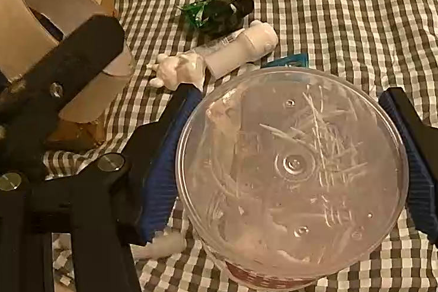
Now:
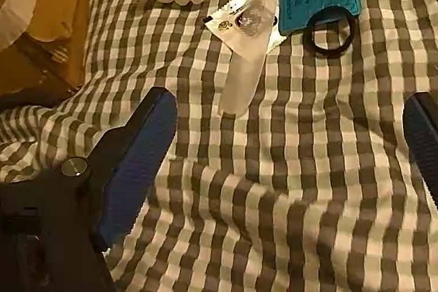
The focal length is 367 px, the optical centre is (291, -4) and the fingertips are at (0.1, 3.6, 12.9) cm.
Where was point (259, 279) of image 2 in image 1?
out of view
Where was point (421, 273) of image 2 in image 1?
out of view
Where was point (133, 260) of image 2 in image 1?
[151, 282]
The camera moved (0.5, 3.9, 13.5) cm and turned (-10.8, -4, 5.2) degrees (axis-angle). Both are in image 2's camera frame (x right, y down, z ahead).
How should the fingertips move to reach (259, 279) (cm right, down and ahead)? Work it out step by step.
In image 1: out of view, so can't triangulate
Depth by eye: about 16.2 cm
Right of the camera: about -1.8 cm
Down from the camera: about 16.1 cm
From the fingertips = (right, down, depth) - fingertips = (-1.8, 16.1, 16.2) - (0.1, 3.6, 12.9) = (-1.9, 12.5, 3.3) cm
If I closed now, would that point be between the fingertips? no
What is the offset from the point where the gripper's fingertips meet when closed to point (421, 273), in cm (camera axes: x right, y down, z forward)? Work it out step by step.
In image 1: out of view, so can't triangulate
Depth by eye: about 14.5 cm
Right of the camera: about 7.0 cm
Down from the camera: about 14.8 cm
From the fingertips = (right, down, depth) - fingertips = (7.0, 14.8, 14.5) - (0.1, 3.6, 12.9) = (6.9, 11.2, 1.6) cm
If I closed now, would that point be between the fingertips? no
